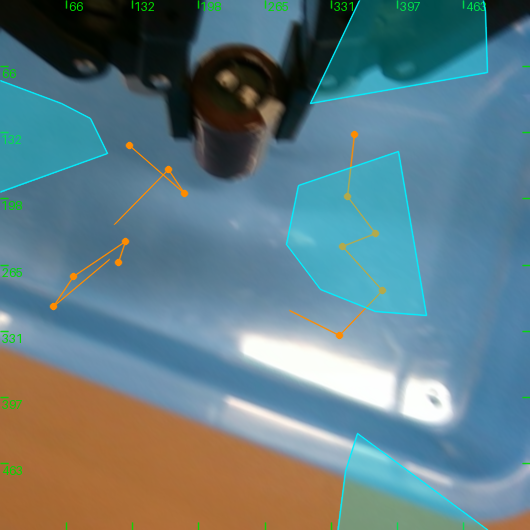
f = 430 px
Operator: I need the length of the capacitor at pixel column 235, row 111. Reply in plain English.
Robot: 1.8 inches or so.
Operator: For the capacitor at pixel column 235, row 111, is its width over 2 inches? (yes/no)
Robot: No.
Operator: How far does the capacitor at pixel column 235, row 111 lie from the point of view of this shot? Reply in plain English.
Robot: That's 5.0 inches.
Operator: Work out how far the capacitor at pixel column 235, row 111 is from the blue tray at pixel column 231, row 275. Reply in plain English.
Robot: Roughly 3.5 inches in a straight line.
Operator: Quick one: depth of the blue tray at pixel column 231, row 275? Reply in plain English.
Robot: Looks like 7.8 inches.
